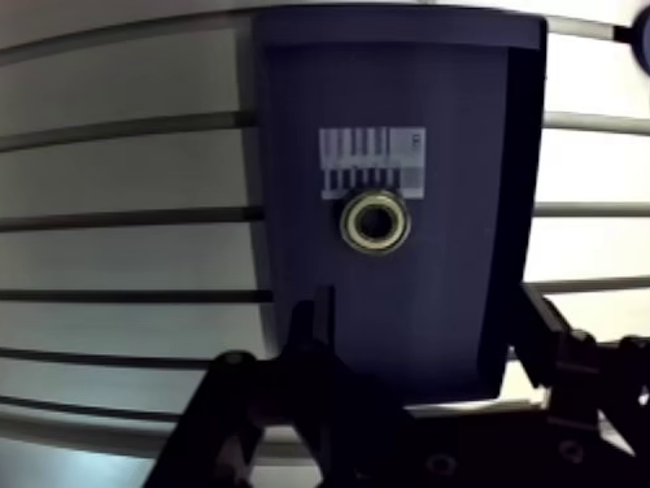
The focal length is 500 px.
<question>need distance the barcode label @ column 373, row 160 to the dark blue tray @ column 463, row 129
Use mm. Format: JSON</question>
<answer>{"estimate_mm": 47}</answer>
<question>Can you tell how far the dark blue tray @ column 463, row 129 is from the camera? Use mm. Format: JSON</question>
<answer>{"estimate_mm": 229}</answer>
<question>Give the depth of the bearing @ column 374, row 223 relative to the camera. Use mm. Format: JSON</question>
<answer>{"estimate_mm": 246}</answer>
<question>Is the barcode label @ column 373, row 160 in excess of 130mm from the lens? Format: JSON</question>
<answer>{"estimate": true}</answer>
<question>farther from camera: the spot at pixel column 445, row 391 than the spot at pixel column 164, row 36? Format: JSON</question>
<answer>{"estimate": true}</answer>
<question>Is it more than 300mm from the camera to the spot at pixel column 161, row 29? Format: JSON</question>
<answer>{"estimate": false}</answer>
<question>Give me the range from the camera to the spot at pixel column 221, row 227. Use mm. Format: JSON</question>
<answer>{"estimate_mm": 260}</answer>
